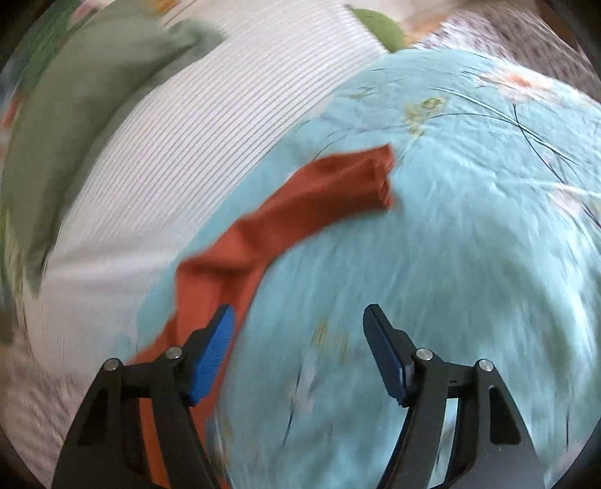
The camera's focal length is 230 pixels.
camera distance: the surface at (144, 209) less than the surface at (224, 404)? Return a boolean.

false

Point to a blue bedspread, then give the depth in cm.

(451, 263), 13.1 cm

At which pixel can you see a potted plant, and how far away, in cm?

not in frame

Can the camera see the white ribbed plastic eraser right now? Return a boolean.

false

